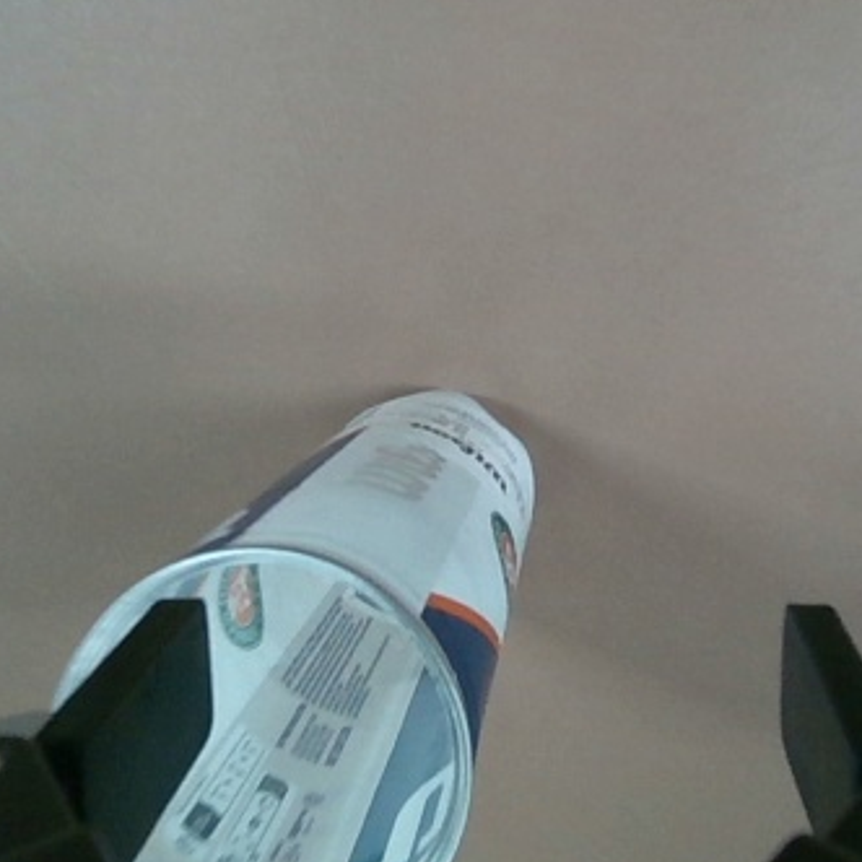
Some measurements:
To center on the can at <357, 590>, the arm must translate left.
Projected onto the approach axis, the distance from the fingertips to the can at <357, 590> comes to 0.022 meters.
